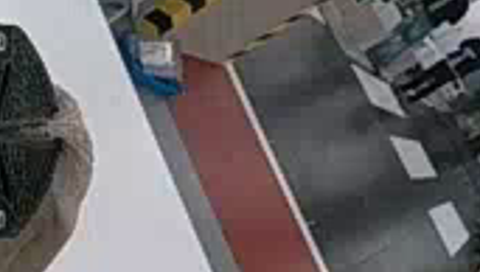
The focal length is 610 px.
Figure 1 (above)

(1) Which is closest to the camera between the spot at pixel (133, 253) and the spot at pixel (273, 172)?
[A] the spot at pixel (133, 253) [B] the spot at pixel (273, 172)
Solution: [A]
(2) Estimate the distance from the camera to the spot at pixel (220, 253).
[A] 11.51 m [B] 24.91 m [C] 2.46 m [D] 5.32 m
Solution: [C]
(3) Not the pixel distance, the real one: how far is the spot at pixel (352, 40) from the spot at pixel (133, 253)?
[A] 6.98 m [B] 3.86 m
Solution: [A]
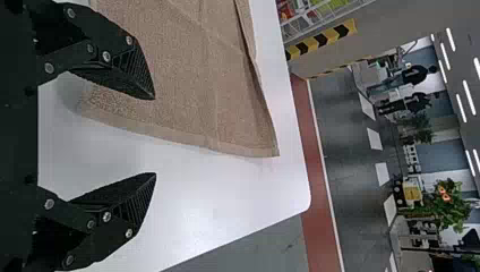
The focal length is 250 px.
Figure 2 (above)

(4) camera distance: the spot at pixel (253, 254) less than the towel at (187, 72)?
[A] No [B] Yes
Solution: [A]
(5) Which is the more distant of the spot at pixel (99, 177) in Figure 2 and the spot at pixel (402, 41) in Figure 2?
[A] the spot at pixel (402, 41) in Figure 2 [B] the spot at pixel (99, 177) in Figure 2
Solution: [A]
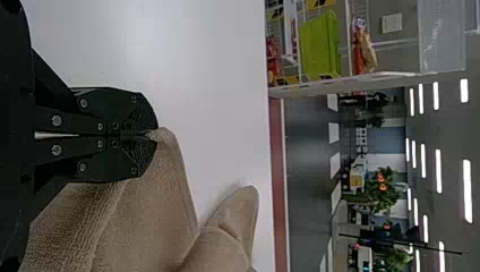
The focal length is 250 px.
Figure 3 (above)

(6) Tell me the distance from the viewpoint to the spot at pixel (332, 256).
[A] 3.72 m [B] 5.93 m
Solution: [B]
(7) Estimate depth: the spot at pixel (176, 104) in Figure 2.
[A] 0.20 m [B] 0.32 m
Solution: [B]
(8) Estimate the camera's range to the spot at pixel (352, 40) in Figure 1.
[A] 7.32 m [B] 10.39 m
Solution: [A]
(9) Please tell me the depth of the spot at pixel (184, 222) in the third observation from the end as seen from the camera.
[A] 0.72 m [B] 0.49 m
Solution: [A]
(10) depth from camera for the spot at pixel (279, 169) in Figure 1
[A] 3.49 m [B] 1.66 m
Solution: [A]
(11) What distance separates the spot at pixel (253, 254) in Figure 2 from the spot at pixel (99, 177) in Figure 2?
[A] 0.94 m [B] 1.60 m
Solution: [B]
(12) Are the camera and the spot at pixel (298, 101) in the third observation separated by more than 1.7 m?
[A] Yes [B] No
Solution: [A]
